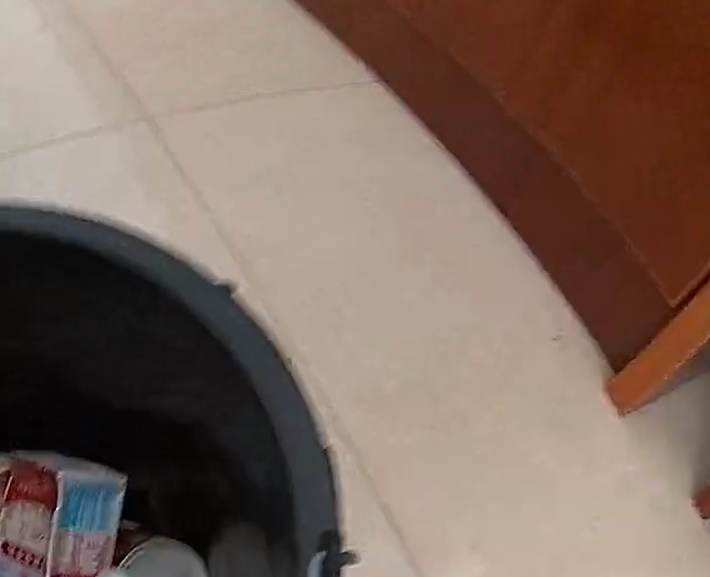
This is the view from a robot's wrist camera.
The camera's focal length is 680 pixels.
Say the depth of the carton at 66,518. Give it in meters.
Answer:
0.253 m
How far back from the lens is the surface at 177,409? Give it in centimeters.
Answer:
26.4 cm
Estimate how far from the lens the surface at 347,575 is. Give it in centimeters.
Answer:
41.1 cm
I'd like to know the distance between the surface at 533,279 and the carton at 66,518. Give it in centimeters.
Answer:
49.1 cm
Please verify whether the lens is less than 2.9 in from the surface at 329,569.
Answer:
no
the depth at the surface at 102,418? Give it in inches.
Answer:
11.6 in
